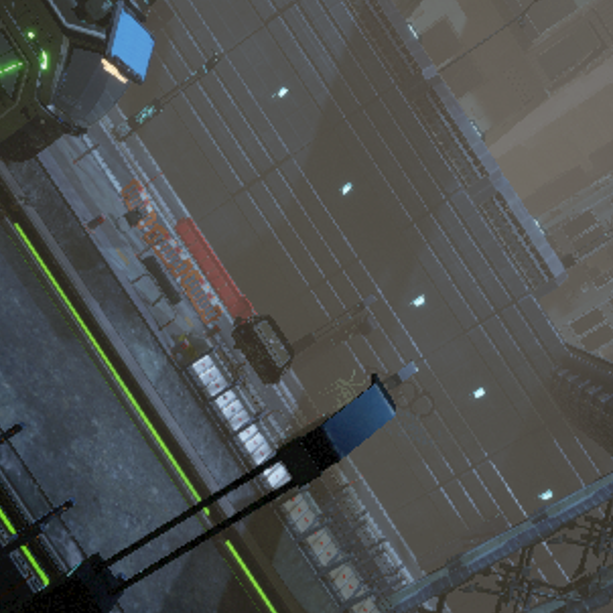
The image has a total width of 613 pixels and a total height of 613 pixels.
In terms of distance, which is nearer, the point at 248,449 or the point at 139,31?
the point at 139,31

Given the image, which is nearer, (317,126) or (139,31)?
(139,31)

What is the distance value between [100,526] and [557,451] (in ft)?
84.4

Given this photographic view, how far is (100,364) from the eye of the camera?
16.6 m

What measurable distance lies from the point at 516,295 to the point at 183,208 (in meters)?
17.0

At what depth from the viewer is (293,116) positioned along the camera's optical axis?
32.3 metres

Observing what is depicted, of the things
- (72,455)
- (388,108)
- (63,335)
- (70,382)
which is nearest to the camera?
(72,455)

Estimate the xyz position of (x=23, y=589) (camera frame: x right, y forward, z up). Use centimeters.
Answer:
(-342, 764, -341)

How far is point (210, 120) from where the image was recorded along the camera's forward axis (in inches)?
1279

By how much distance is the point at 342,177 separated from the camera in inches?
1275

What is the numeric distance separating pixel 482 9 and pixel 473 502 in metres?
37.6

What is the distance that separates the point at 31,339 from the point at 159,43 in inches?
888

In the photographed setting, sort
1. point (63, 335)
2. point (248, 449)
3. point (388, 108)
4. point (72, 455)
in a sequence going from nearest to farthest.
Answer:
point (72, 455) < point (63, 335) < point (248, 449) < point (388, 108)

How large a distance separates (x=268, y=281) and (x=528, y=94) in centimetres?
3163

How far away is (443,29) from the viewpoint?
5014 cm

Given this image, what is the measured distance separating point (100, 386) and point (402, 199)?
788 inches

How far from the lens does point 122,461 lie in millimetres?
15024

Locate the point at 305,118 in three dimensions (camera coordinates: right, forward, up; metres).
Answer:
(-0.11, 32.29, 9.23)

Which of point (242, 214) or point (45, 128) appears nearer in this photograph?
point (45, 128)

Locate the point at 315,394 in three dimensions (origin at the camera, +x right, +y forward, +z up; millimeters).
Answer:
(411, 33337, -4576)

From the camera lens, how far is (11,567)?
7.63 meters

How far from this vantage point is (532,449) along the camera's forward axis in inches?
1285

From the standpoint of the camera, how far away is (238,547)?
55.7ft
